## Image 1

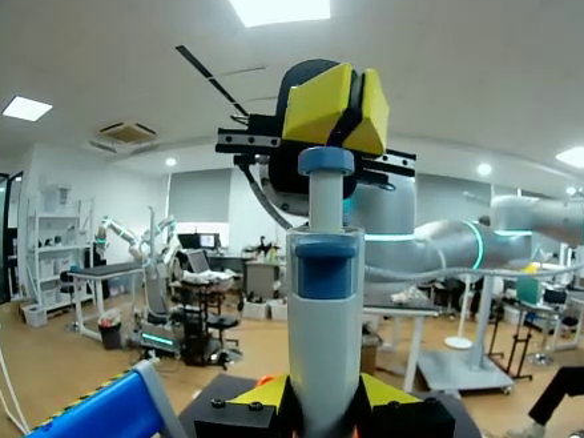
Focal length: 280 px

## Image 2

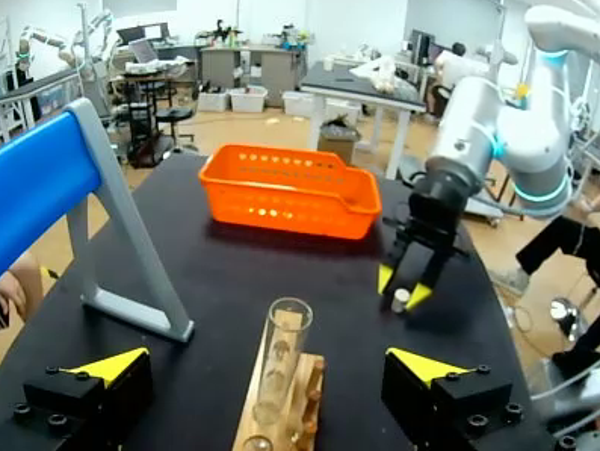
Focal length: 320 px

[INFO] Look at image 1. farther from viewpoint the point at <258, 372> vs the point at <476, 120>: The point at <476, 120>
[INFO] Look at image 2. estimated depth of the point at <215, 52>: 3.32 metres
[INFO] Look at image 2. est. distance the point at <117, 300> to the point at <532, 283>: 2.21 metres
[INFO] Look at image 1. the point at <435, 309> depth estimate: 1.57 metres
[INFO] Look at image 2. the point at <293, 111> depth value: 3.52 metres
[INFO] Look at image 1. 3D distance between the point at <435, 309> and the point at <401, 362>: 1.16 metres
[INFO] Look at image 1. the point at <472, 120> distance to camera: 2.63 metres
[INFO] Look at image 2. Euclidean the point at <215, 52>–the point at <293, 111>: 1.20 metres
